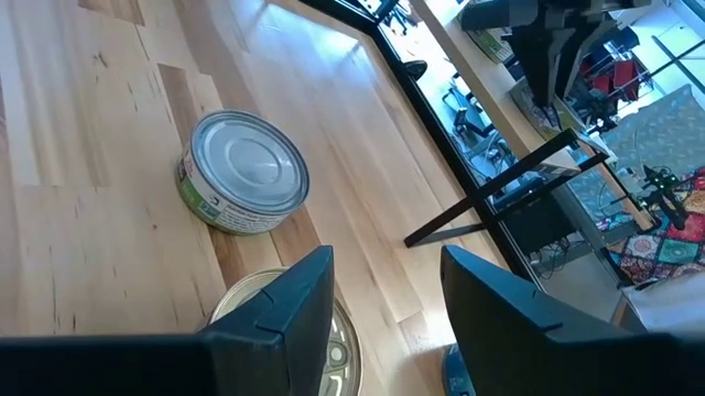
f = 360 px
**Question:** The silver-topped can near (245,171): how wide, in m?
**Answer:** 0.081 meters

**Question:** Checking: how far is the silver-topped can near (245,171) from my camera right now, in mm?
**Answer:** 232 millimeters

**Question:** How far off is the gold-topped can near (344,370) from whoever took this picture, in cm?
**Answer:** 18.7 centimeters

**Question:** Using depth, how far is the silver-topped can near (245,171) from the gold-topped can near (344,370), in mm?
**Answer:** 135 millimeters

